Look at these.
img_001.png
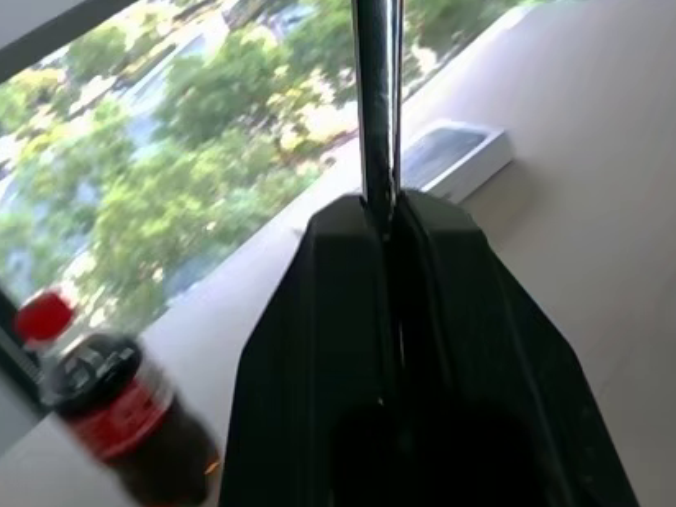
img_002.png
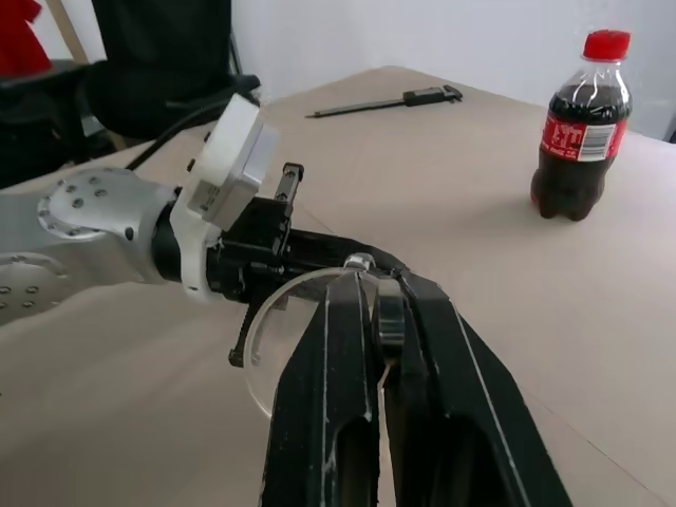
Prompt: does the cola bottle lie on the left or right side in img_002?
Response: right

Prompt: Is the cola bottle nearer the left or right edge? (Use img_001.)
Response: left

